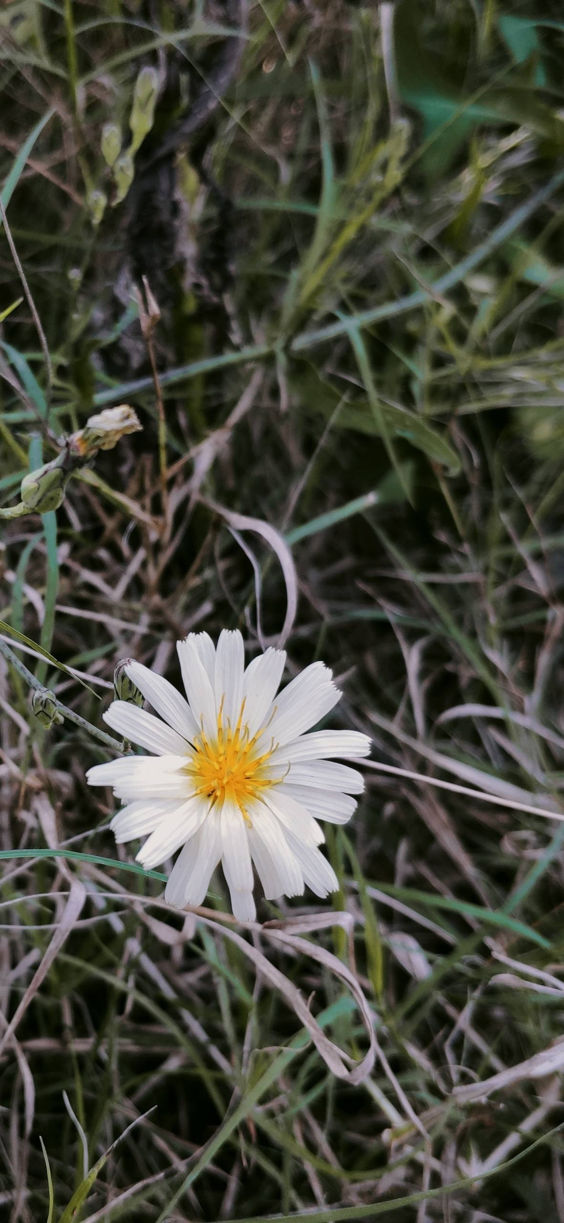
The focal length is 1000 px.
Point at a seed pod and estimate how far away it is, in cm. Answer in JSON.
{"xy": [143, 107], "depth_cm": 11.7}
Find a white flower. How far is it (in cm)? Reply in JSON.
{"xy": [234, 772], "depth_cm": 10.8}
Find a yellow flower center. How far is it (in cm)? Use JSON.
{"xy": [230, 763], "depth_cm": 10.9}
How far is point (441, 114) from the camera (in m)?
0.164
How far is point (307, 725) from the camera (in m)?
0.108
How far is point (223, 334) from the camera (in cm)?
15.0
